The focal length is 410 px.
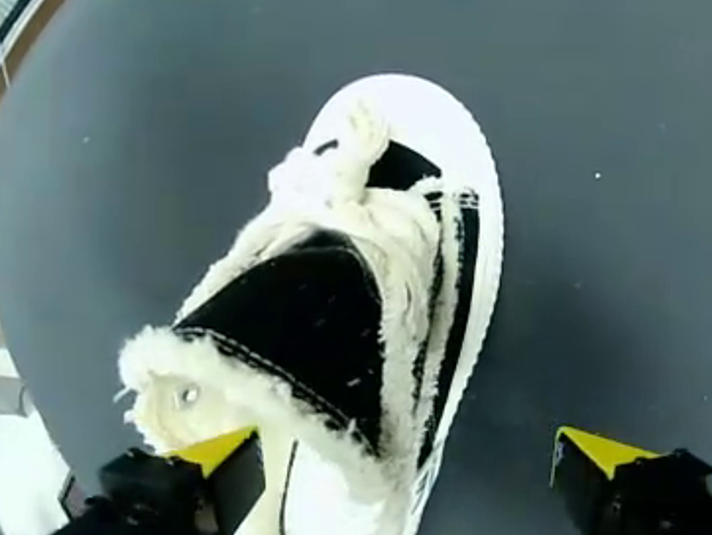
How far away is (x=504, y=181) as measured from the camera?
194 mm

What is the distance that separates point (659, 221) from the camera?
16.7 centimetres

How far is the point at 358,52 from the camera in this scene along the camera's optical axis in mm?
233

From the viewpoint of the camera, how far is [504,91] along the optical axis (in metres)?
0.202

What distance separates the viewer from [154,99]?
11.17 inches

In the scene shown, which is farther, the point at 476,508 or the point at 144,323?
the point at 144,323

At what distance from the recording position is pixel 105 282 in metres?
0.268

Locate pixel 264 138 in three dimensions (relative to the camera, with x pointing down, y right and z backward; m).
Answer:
(-0.078, -0.057, -0.241)

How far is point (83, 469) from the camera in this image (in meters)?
0.258

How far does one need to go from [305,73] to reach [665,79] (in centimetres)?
22.3

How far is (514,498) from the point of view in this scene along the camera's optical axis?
0.552ft

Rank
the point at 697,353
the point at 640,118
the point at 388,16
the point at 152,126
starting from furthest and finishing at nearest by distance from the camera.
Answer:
the point at 152,126, the point at 388,16, the point at 640,118, the point at 697,353

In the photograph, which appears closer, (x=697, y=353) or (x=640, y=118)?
(x=697, y=353)

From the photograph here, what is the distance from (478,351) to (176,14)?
1.221ft

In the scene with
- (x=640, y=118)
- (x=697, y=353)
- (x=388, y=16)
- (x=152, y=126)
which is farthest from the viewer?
(x=152, y=126)

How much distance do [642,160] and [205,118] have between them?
0.271 metres

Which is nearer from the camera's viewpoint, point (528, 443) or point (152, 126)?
point (528, 443)

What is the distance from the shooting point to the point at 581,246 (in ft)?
0.584

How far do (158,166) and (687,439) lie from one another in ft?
1.203

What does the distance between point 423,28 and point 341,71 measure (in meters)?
0.058

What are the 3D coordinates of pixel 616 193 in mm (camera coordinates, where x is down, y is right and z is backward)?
(-38, 130, -176)

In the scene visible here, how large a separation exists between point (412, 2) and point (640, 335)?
24.0cm

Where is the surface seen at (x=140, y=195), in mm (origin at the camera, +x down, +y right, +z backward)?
(-52, -157, -267)
